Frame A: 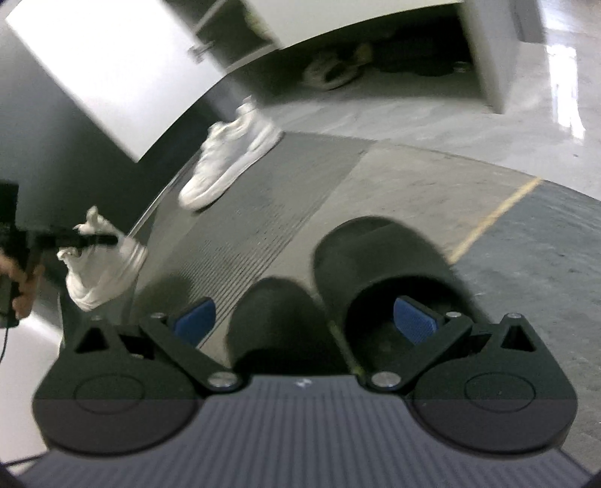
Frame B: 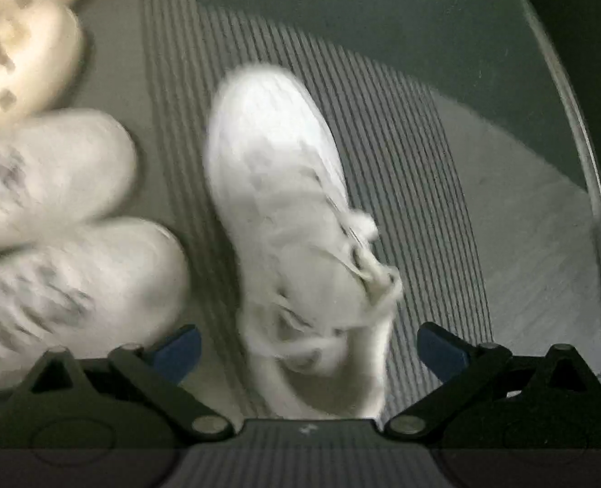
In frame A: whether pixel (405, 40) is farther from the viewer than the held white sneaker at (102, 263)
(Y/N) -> Y.
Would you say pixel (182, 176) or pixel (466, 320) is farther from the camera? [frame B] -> Pixel (466, 320).
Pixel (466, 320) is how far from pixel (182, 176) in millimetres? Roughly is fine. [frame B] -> It comes to 300 mm.
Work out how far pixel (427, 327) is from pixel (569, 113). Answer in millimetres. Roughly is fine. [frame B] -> ~600 mm
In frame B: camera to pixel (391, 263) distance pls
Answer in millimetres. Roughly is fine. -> Looks like 293 mm.
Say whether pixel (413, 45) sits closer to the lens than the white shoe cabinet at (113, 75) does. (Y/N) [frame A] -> Y.
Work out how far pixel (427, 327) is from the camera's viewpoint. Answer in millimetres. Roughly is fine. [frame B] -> I'd estimate 113 mm.
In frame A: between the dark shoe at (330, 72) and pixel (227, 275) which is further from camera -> The dark shoe at (330, 72) is deeper.
